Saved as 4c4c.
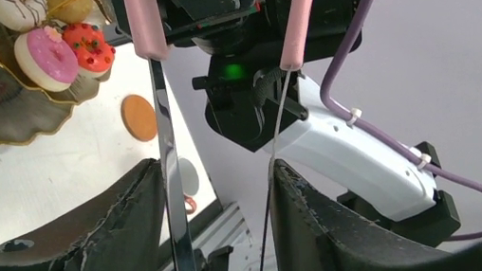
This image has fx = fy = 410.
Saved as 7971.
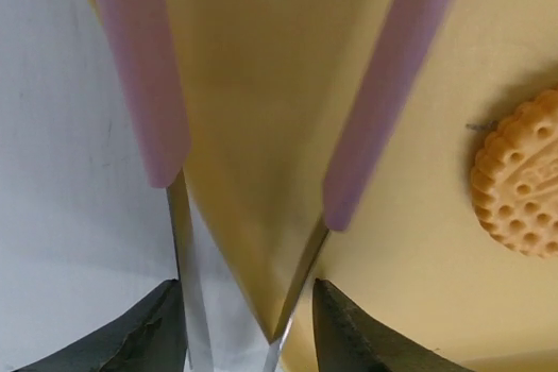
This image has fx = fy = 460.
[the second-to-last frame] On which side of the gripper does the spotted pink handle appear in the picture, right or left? left
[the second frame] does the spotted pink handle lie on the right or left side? right
